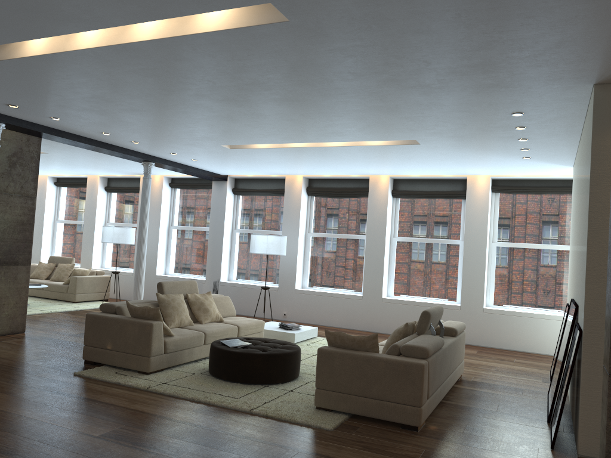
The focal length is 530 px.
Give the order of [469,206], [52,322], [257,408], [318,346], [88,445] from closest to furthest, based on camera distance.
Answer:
[88,445] → [257,408] → [318,346] → [52,322] → [469,206]

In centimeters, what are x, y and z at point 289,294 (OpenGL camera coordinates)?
(-33, -134, -1089)

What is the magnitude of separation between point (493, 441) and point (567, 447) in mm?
613

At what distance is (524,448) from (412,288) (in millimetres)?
5913

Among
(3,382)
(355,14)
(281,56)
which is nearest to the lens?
(355,14)

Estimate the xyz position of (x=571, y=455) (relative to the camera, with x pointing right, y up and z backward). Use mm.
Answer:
(2123, -1805, -4217)

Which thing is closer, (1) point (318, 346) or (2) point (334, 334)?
(2) point (334, 334)

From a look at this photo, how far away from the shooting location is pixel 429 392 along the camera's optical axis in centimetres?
482

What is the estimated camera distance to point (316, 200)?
1118 cm

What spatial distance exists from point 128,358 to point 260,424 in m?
2.13

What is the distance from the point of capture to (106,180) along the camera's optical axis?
13.5 m

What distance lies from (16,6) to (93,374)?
3.72m

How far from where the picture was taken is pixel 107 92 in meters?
5.53

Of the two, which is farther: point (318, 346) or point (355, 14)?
point (318, 346)

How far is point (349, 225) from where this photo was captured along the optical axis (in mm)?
10838

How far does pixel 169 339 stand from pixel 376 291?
4994mm

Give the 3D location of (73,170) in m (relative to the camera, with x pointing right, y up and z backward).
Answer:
(-5.48, 1.38, -12.51)

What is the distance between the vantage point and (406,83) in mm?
4600

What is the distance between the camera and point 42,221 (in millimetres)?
14062

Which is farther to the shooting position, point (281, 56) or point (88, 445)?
point (281, 56)

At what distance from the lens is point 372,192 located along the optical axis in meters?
10.3

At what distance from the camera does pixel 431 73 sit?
14.2ft

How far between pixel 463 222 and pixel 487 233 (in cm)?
62
